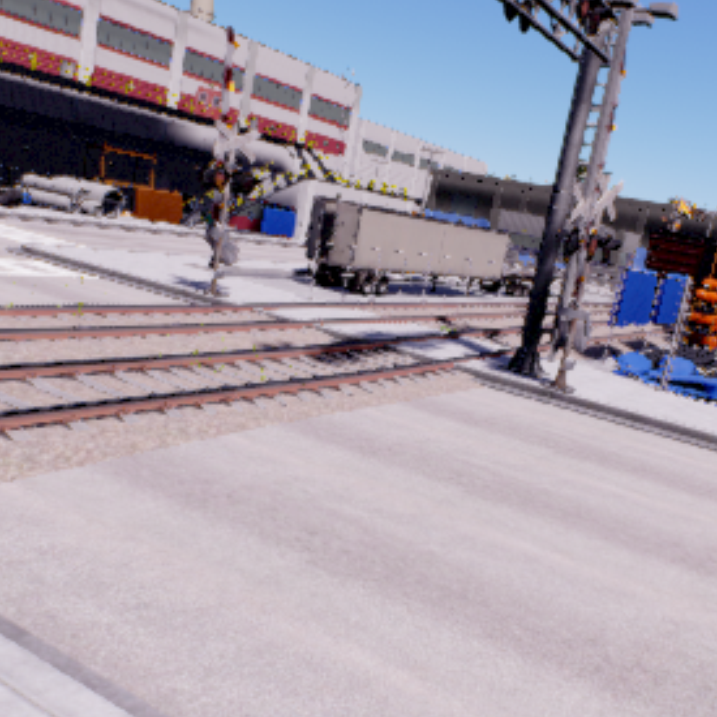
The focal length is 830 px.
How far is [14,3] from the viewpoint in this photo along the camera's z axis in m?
52.8

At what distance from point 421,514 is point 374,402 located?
5818 millimetres

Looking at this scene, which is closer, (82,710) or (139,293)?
(82,710)

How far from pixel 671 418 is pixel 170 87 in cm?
5428

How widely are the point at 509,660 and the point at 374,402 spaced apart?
30.2ft

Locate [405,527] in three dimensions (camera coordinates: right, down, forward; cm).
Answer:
(58, 205, 990)

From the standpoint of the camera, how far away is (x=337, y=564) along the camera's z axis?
337 inches

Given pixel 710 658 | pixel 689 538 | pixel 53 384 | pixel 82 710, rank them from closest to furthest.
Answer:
pixel 82 710, pixel 710 658, pixel 689 538, pixel 53 384

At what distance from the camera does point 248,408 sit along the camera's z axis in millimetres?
13833

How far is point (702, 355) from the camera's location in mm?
34011

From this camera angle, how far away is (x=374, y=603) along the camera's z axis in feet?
25.7

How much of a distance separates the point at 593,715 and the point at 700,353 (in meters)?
30.5

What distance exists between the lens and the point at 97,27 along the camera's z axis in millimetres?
57974

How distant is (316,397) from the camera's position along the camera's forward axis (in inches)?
606

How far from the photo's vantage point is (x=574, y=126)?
20343mm

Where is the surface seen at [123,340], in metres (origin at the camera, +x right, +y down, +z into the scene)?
(-4.77, -0.33, 17.43)

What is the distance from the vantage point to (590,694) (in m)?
6.80

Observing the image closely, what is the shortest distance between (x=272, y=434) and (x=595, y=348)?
19.7 m

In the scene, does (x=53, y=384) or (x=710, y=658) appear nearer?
(x=710, y=658)

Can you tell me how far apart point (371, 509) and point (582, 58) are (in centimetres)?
1449

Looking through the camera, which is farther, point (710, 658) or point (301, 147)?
point (301, 147)

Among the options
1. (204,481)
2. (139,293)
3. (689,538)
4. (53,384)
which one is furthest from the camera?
(139,293)

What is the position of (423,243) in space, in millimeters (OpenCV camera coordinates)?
(3308, -5533, 41196)
